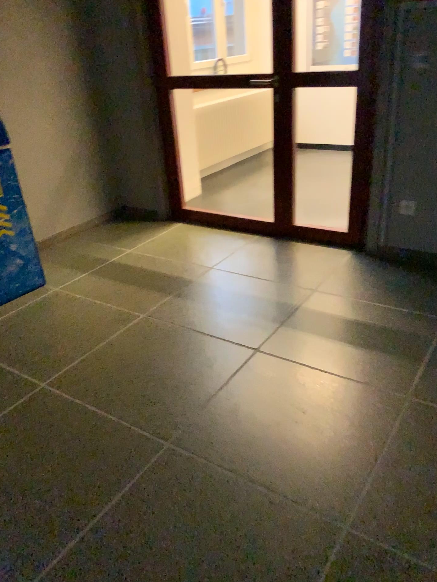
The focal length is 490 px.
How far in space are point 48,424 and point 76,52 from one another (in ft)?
9.38

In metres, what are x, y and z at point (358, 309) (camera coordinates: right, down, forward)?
(0.74, 0.10, 2.59)

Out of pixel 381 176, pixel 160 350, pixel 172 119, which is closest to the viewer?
pixel 160 350

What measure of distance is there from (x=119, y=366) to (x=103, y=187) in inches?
89.8

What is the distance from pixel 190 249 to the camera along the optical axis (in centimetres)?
351

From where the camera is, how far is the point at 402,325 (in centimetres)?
243

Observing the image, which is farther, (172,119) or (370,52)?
(172,119)

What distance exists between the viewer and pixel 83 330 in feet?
8.53

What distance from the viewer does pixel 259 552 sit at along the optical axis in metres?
1.42

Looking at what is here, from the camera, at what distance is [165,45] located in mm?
3523

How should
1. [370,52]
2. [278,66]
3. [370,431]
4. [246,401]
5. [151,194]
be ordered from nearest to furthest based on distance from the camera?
1. [370,431]
2. [246,401]
3. [370,52]
4. [278,66]
5. [151,194]

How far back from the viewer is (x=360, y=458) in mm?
1704

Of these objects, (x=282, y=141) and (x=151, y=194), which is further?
(x=151, y=194)

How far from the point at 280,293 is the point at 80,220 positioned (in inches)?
78.0

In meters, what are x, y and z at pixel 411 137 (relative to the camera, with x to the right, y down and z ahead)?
(1.09, -0.87, 2.75)

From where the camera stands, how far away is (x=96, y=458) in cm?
178

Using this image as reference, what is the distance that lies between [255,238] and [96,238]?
4.14ft

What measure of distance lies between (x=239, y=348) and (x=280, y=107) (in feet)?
5.65

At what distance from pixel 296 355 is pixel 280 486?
747 millimetres

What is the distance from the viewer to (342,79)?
3054mm

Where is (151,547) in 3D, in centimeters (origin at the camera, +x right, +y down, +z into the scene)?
(-20, 77, 146)

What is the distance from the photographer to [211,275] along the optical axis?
3.10 m

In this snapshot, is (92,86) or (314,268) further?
(92,86)
